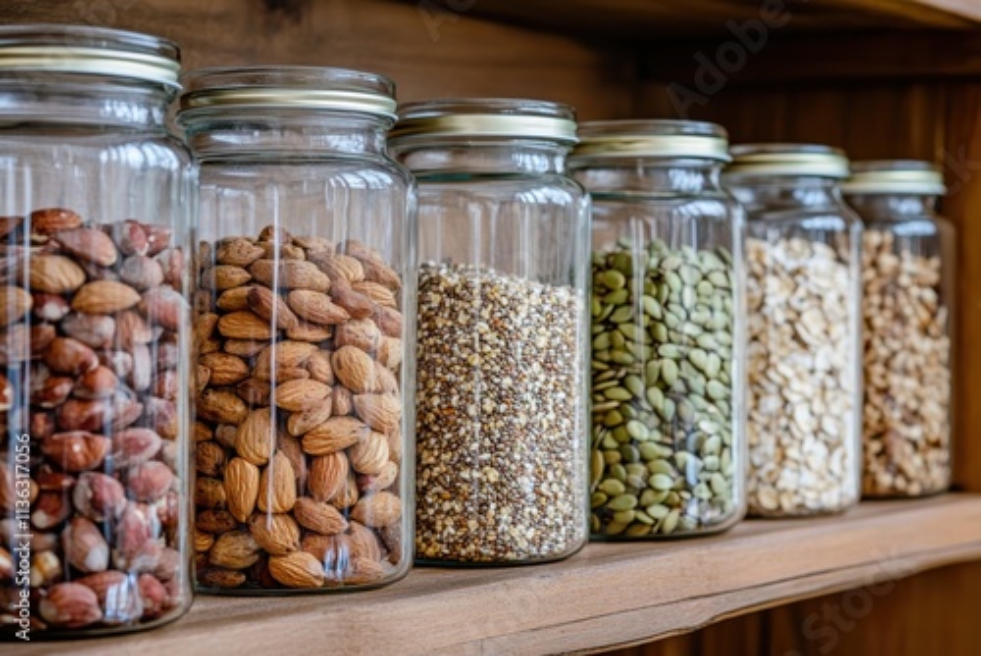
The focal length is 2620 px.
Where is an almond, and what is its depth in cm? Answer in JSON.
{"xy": [289, 273], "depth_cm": 85.2}
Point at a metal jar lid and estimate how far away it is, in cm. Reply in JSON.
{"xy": [287, 91], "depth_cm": 86.2}
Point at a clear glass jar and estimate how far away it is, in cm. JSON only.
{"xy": [301, 330], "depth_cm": 84.9}
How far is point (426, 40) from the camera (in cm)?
110.3
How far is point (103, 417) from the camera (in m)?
0.78
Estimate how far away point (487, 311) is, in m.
0.92
